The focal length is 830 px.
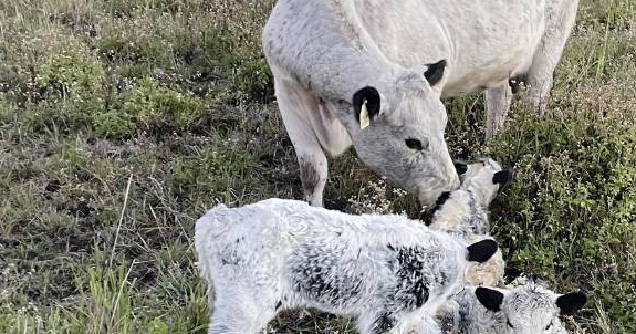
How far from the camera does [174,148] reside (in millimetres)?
6630

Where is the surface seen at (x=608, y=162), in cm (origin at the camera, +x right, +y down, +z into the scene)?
(199, -3, 553)

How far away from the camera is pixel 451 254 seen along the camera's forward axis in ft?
13.7

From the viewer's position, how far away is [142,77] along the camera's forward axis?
7357 mm

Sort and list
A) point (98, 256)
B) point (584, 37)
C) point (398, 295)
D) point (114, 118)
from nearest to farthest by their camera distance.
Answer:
point (398, 295) < point (98, 256) < point (114, 118) < point (584, 37)

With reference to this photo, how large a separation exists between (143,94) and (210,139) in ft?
2.33

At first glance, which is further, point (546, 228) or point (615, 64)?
point (615, 64)

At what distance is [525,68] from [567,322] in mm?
2731

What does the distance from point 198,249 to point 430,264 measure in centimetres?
114

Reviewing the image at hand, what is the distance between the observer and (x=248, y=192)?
5976mm

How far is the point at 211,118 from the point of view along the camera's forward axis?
694 centimetres

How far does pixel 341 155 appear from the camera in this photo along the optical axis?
240 inches

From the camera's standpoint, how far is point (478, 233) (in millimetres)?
5111

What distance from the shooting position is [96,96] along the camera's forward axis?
7098 millimetres

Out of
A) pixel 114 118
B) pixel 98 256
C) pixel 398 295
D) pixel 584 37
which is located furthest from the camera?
pixel 584 37

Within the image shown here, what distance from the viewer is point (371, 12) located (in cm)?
551

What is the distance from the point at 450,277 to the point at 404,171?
1.14 m

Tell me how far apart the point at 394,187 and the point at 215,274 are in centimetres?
184

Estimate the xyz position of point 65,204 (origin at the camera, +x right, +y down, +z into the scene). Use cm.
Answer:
(-168, 25, 588)

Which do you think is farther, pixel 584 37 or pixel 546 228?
pixel 584 37

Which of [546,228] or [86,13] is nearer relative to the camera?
[546,228]

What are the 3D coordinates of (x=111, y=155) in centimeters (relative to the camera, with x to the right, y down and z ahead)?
(-153, -9, 651)

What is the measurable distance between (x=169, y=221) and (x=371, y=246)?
81.3 inches
